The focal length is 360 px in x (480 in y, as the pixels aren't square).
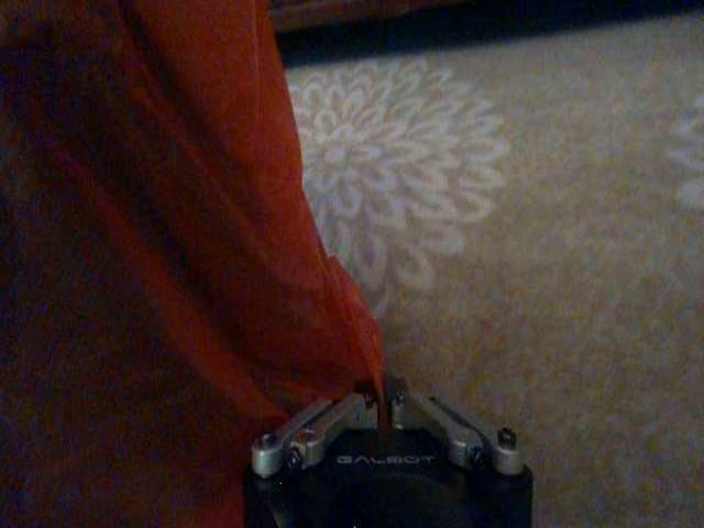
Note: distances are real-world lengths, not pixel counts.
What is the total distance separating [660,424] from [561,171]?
22.2 cm

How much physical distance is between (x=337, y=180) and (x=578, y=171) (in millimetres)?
278

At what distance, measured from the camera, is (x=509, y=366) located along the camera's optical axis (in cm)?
28.7

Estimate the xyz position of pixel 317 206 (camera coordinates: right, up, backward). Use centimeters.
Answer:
(-5.0, 6.2, -45.4)

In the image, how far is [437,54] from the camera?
0.601m

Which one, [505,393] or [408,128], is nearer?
[505,393]

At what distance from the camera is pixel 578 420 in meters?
0.255

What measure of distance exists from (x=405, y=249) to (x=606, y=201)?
0.202m

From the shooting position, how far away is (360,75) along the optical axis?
0.622 meters

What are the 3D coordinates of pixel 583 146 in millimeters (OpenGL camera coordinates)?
(258, 106, -407)

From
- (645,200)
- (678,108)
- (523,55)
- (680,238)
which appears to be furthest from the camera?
(523,55)

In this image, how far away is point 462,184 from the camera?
41.7 centimetres

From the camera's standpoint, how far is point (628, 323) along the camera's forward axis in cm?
28.4

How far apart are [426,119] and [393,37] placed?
9.32 inches

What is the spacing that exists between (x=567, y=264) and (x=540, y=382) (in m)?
0.099

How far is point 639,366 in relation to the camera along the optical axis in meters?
0.265

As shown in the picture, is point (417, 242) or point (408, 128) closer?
point (417, 242)

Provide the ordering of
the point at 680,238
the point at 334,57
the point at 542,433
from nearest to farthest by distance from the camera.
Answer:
the point at 542,433
the point at 680,238
the point at 334,57

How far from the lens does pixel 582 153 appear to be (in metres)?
0.401

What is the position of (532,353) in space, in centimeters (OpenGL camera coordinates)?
(14.2, -5.0, -28.9)

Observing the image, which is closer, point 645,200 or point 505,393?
point 505,393

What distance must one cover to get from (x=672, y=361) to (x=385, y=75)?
1.599 feet

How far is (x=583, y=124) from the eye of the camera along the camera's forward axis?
1.403 feet
